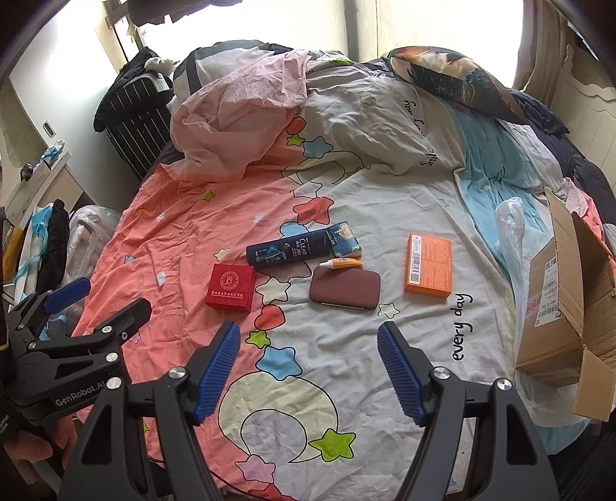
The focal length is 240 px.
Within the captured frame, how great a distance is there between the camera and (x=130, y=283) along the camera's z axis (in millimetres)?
408

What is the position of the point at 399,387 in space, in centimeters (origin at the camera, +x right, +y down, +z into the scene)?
(4.0, 5.4, 8.7)

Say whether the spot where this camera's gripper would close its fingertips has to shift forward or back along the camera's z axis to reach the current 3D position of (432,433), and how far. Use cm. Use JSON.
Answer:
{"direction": "back", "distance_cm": 7.9}

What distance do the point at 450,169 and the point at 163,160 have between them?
31.28 inches

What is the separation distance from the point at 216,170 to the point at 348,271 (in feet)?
1.222

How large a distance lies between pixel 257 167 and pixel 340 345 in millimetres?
412

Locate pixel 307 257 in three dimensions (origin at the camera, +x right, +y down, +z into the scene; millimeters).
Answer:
(-2, -10, 380)

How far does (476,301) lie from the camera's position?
31.6 centimetres

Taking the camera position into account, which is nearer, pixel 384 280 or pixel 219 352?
pixel 219 352

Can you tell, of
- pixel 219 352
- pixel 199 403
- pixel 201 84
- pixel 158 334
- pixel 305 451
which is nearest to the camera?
pixel 199 403

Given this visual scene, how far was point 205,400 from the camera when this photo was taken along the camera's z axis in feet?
0.240

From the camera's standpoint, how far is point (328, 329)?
33.1cm

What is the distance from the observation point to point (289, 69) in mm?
399

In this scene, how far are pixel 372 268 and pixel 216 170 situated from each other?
39.8 cm

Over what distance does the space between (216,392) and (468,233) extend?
1.510ft

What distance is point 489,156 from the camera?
414 millimetres

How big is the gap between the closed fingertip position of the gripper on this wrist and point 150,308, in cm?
11.4

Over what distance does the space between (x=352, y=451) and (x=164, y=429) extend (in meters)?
0.297

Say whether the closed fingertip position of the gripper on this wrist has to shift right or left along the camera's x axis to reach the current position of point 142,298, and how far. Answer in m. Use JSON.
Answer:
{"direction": "left", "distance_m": 0.116}

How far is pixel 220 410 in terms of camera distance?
28.7 centimetres

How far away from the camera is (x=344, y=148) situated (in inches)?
17.68

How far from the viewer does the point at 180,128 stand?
0.428m

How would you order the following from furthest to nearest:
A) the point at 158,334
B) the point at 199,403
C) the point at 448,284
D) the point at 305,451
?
the point at 158,334 > the point at 448,284 > the point at 305,451 > the point at 199,403

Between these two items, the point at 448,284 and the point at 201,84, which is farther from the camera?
the point at 201,84

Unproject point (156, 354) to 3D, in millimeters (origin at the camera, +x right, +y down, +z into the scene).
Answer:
(-269, 160, 333)

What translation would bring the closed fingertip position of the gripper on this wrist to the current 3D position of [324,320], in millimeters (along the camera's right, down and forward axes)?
(23, 46, 210)

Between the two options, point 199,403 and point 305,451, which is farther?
point 305,451
